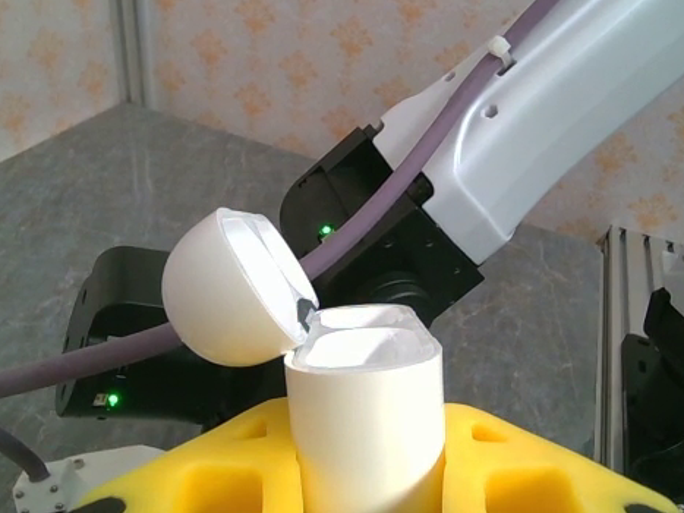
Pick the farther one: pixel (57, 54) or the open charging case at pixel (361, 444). Pixel (57, 54) sits farther back.
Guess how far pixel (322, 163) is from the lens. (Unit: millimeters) Approximately 257 millimeters.
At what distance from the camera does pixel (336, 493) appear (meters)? Roughly 0.070 meters from the viewpoint.
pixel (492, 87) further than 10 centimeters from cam Yes.
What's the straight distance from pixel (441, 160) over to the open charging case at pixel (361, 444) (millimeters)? About 155 millimeters.
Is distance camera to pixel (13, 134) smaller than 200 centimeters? Yes.
